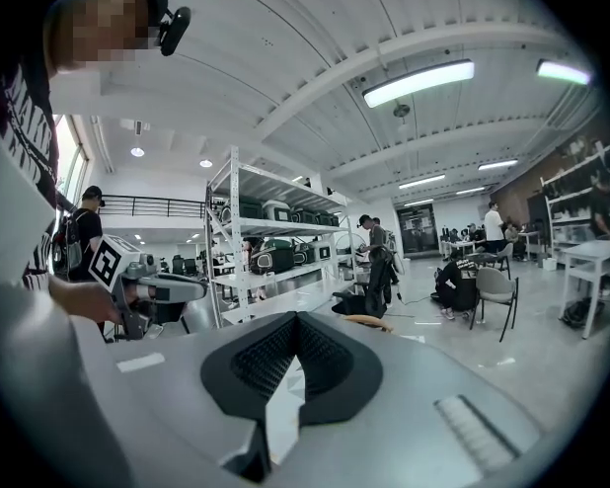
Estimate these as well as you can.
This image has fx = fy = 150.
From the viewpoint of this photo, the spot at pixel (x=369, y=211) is 5.09 metres away.
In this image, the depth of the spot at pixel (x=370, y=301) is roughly 1.42 metres.
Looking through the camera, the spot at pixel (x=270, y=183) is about 1.28 metres away.
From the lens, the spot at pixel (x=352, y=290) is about 2.35 metres away.
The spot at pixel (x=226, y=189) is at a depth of 1.25 metres.
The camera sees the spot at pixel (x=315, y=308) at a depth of 1.38 metres.
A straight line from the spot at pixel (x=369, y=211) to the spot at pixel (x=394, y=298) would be 3.40 metres long.
